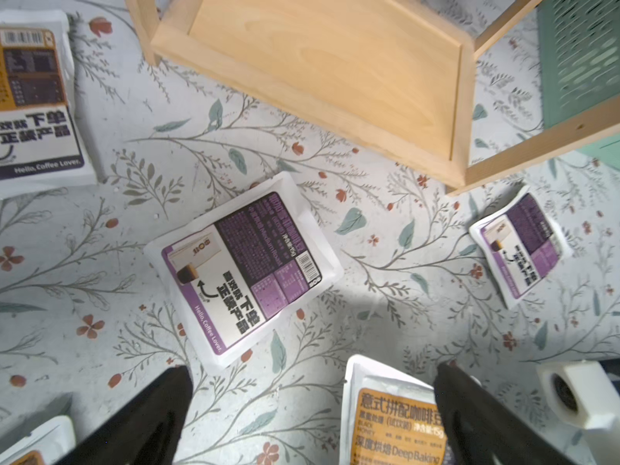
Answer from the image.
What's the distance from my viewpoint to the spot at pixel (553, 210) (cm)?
32.9 cm.

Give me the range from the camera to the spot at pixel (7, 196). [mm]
162 mm.

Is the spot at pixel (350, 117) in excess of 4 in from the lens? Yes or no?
Yes.

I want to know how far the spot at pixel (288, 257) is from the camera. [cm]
20.5 cm.

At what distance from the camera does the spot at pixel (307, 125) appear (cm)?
24.1 cm.

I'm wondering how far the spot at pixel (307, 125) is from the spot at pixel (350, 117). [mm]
40 mm.

